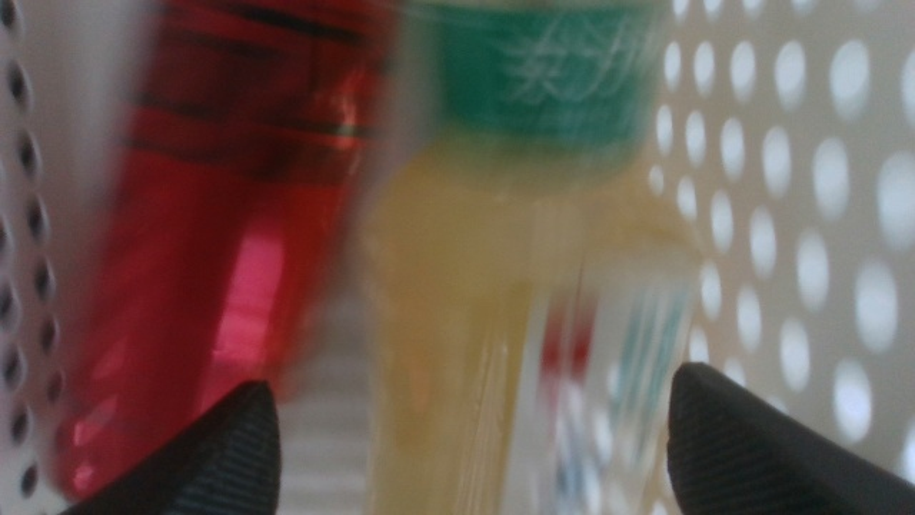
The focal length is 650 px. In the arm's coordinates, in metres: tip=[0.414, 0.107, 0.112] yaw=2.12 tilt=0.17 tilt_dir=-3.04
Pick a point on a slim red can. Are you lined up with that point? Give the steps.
Slim red can: pixel (216, 215)
Spot straight below the gripper: (451, 284)
Offset right in the picture ≈ -0.068 m
Offset up in the picture ≈ 0.029 m
Picture right, in the arm's axes = (cos(yaw), sin(yaw)) = (cos(2.12), sin(2.12)) = (-0.522, 0.853)
Picture up, in the arm's axes = (-sin(yaw), cos(yaw)) = (-0.853, -0.522)
Move = offset right * picture right + offset up * picture up = -0.068 * (-0.522, 0.853) + 0.029 * (-0.853, -0.522) = (0.011, -0.073) m
New position = tip + move = (0.414, 0.107) + (0.011, -0.073) = (0.425, 0.034) m
Distance to move = sqrt(0.011^2 + (-0.073)^2) = 0.074 m
Lined up (within 0.02 m)? 0.074 >= 0.02, so no
